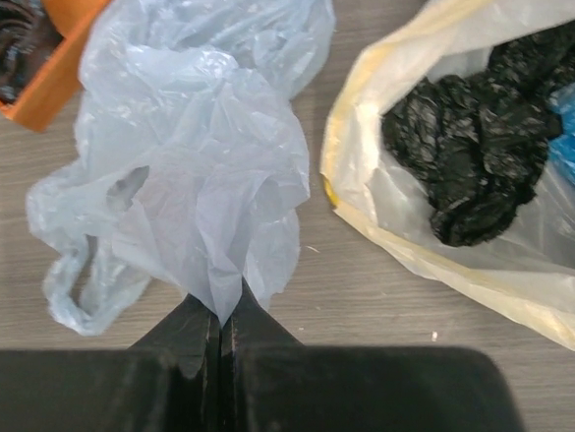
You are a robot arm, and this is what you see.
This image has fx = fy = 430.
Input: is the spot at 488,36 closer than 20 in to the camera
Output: yes
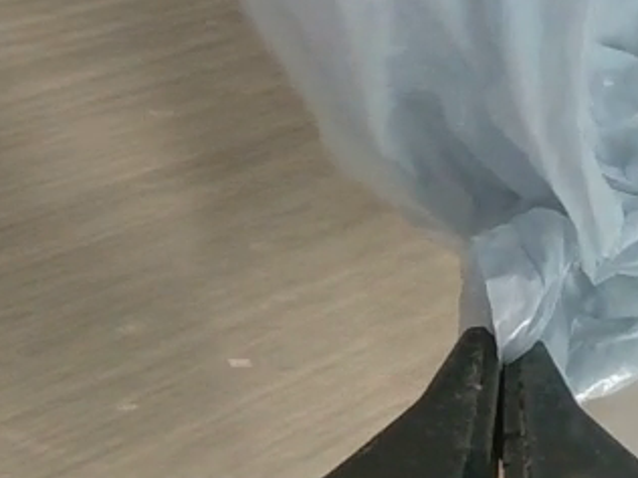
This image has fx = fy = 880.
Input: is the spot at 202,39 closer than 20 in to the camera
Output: yes
